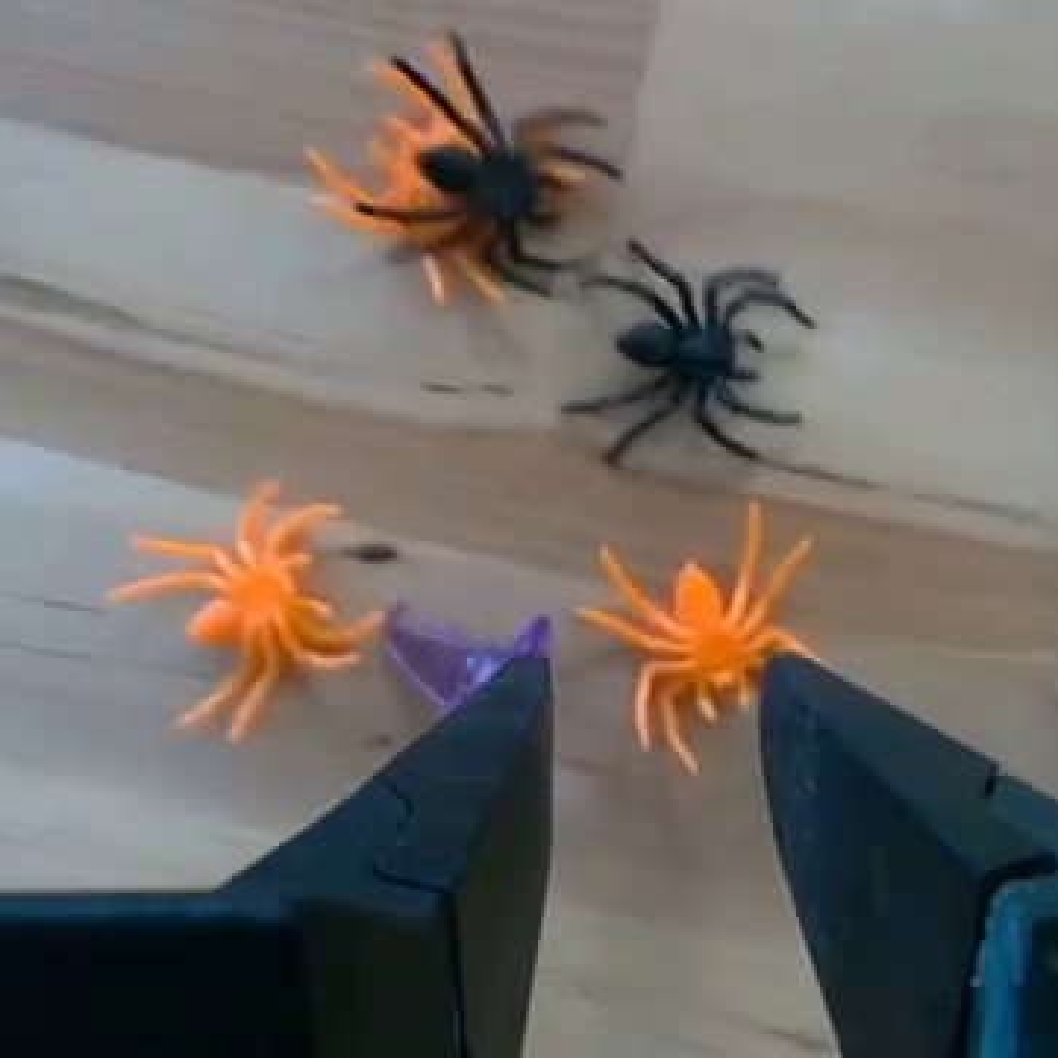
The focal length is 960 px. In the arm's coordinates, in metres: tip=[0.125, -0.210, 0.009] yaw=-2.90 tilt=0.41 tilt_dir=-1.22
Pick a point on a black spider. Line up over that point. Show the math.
Black spider: pixel (686, 348)
Spot straight below the gripper: (664, 673)
Gap right in the picture: about 0.003 m
Gap up in the picture: about 0.044 m
Picture right, in the arm's axes = (cos(yaw), sin(yaw)) = (cos(-2.90), sin(-2.90)) = (-0.971, -0.239)
Picture up, in the arm's axes = (-sin(yaw), cos(yaw)) = (0.239, -0.971)
Move = gap right * picture right + gap up * picture up = 0.003 * (-0.971, -0.239) + 0.044 * (0.239, -0.971) = (0.008, -0.043) m
Target = tip + move = (0.125, -0.210) + (0.008, -0.043) = (0.133, -0.253) m
Length of the move = sqrt(0.008^2 + (-0.043)^2) = 0.044 m
Already lined up (within 0.02 m)? 0.044 >= 0.02, so no
